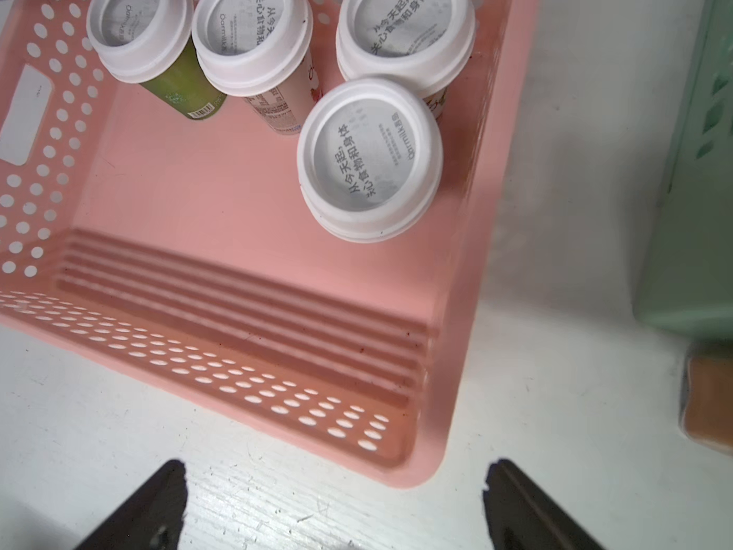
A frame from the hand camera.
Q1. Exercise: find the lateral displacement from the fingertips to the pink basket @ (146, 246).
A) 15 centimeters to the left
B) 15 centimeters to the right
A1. A

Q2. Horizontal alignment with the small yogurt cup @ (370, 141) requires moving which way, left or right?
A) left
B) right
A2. B

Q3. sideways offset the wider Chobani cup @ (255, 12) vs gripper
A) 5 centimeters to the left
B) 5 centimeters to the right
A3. A

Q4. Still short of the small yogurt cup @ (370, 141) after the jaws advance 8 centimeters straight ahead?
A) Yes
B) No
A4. A

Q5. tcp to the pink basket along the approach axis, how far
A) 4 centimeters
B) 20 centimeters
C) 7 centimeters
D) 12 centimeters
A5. B

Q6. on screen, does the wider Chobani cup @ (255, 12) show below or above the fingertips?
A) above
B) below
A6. A

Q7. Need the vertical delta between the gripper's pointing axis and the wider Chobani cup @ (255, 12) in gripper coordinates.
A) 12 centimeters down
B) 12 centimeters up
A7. B

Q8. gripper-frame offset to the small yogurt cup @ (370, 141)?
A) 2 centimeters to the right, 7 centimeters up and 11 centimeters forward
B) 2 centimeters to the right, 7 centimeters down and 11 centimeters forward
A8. A

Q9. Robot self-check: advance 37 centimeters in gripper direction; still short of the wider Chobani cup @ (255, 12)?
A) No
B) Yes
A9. A

